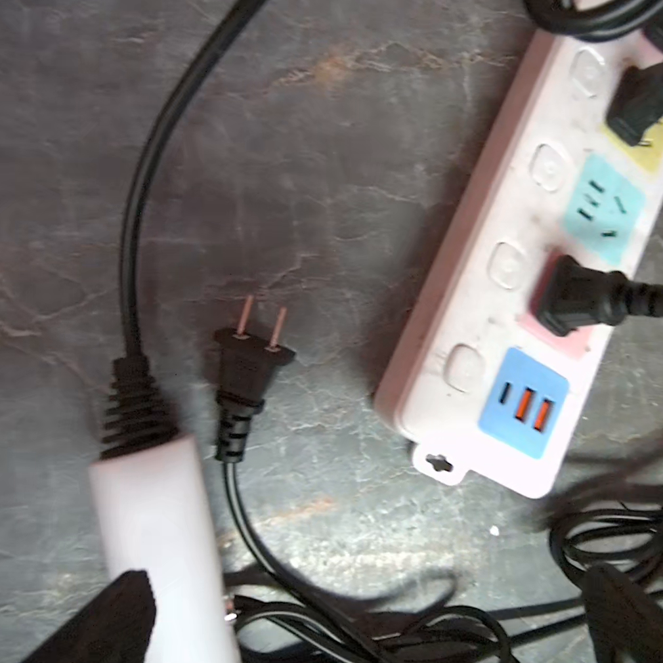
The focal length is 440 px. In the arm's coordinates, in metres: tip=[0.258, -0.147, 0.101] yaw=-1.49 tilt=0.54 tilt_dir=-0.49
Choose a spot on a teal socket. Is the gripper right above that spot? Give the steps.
Teal socket: pixel (604, 211)
Spot straight below the gripper: (299, 465)
Error right in the image ≈ 0.124 m
Error up in the image ≈ 0.098 m
Image right, in the arm's axes = (cos(yaw), sin(yaw)) = (cos(-1.49), sin(-1.49)) = (0.081, -0.997)
Image up, in the arm's axes = (-sin(yaw), cos(yaw)) = (0.997, 0.081)
Move = error right * image right + error up * image up = 0.124 * (0.081, -0.997) + 0.098 * (0.997, 0.081) = (0.108, -0.116) m
Goal = tip + move = (0.258, -0.147) + (0.108, -0.116) = (0.366, -0.263) m
Length of the move = sqrt(0.108^2 + (-0.116)^2) = 0.158 m
Lined up (within 0.02 m)? 0.158 >= 0.02, so no
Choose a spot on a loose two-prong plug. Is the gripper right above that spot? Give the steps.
Loose two-prong plug: pixel (249, 363)
Spot straight below the gripper: (299, 465)
Error right in the image ≈ -0.021 m
Error up in the image ≈ 0.041 m
Image right, in the arm's axes = (cos(yaw), sin(yaw)) = (cos(-1.49), sin(-1.49)) = (0.081, -0.997)
Image up, in the arm's axes = (-sin(yaw), cos(yaw)) = (0.997, 0.081)
Move = error right * image right + error up * image up = -0.021 * (0.081, -0.997) + 0.041 * (0.997, 0.081) = (0.039, 0.024) m
Goal = tip + move = (0.258, -0.147) + (0.039, 0.024) = (0.297, -0.123) m
Length of the move = sqrt(0.039^2 + 0.024^2) = 0.046 m
Lined up (within 0.02 m)? 0.046 >= 0.02, so no
